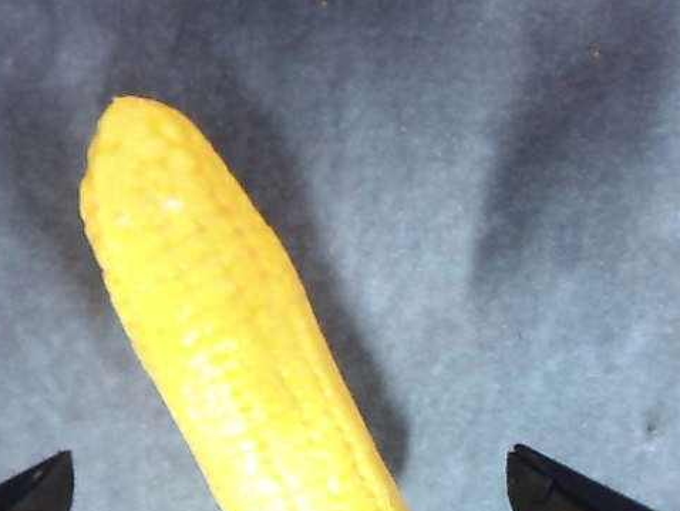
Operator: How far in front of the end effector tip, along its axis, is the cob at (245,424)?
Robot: Around 5 millimetres forward.
